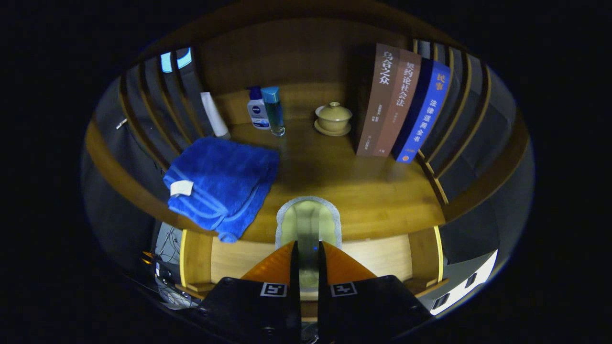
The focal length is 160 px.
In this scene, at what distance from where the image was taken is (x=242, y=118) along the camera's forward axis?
1.262ft

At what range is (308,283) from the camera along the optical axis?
0.356 ft

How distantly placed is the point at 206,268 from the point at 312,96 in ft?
1.754

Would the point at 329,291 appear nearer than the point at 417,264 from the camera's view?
Yes

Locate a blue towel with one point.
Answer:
[222, 184]

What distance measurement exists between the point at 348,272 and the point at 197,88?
462 millimetres

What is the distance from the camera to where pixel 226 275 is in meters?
0.249

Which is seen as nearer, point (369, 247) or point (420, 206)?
point (420, 206)

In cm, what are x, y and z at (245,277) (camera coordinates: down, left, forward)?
(6.8, 3.9, 6.9)

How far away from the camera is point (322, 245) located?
0.121 meters

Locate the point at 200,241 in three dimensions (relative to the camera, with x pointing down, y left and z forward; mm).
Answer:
(153, 234, 246)

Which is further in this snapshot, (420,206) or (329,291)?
(420,206)

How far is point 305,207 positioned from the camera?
0.156 m

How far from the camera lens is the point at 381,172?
283 millimetres

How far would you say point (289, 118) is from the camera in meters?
0.397

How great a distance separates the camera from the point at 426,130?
0.697 ft

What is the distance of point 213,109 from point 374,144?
14.05 inches

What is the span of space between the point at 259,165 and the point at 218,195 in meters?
0.083
